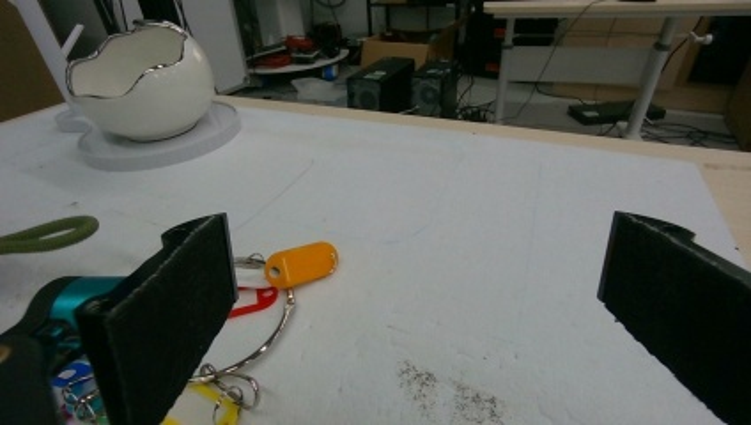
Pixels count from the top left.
(1) If a robot planned a grasp for the orange tag @ [301, 264] assuming it was the size of the white egg-shaped bowl @ [142, 84], would it underestimate or overestimate the object's width?
Solution: overestimate
(2) Pulling the white egg-shaped bowl @ [142, 84] to centre it in the picture: is the leading edge its right or left side?
Solution: right
(3) Suppose a gap were cut just big enough for the white egg-shaped bowl @ [142, 84] to drop through. Could the orange tag @ [301, 264] be dropped through it?
Solution: yes
